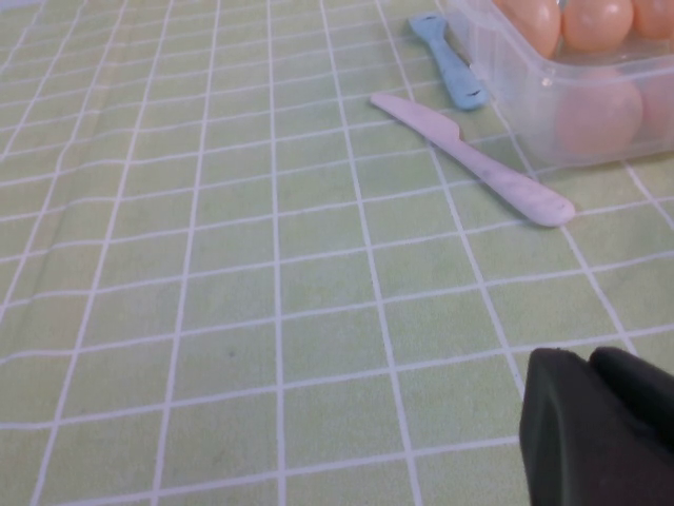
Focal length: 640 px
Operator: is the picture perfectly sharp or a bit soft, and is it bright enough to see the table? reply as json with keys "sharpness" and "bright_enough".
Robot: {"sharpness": "a bit soft", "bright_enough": true}
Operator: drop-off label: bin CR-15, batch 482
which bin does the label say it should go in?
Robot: it should go in bin CR-15.
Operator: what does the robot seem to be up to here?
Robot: it looks like it may be about to pick up or tidy the things on the table, though nothing is being gripped in view.
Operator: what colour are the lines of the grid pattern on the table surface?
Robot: white or pale lilac
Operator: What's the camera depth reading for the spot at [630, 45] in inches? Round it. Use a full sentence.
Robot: The camera is separated from the spot at [630, 45] by 17 inches.
